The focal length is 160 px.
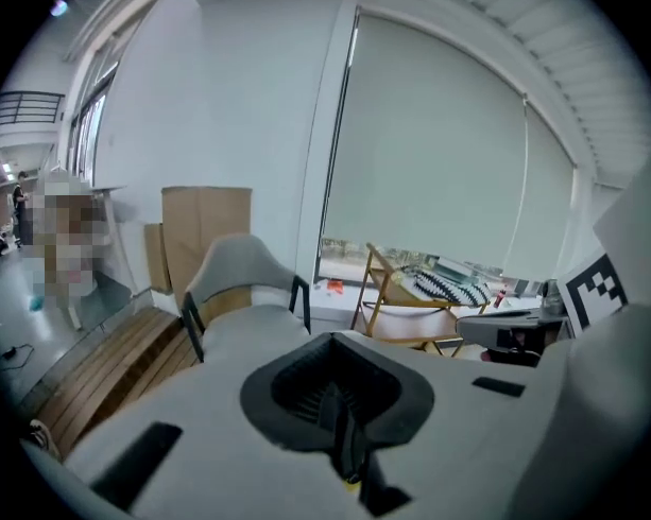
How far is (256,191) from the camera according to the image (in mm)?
751

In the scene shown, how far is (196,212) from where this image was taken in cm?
76.4

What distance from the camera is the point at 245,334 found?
24.23 inches

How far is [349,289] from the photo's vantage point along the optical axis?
1.150 meters

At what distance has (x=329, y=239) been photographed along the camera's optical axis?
107.9cm

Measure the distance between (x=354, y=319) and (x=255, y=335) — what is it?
558 millimetres

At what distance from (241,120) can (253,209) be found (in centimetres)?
49.9

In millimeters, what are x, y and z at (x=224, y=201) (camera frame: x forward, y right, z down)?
(753, -542, -313)

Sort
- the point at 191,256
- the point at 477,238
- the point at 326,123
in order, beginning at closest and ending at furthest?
1. the point at 326,123
2. the point at 191,256
3. the point at 477,238

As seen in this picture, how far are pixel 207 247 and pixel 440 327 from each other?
1.383 meters

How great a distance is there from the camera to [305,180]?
71.2 centimetres

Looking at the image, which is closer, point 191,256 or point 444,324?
point 444,324

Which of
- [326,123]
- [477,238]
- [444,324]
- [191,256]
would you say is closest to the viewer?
[326,123]

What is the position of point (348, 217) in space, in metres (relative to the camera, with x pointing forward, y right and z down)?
(0.985, 0.147, -0.273)

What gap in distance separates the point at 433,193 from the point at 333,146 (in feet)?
2.415

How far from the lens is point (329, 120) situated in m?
0.609

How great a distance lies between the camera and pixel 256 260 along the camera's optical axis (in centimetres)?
81.4

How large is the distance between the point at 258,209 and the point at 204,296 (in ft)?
1.627

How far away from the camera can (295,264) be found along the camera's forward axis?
0.864 metres

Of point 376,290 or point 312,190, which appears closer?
point 312,190

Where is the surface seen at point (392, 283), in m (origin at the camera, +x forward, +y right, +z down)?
(0.700, 0.307, 0.112)

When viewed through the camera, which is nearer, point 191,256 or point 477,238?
point 191,256

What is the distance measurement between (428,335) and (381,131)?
119.6 centimetres
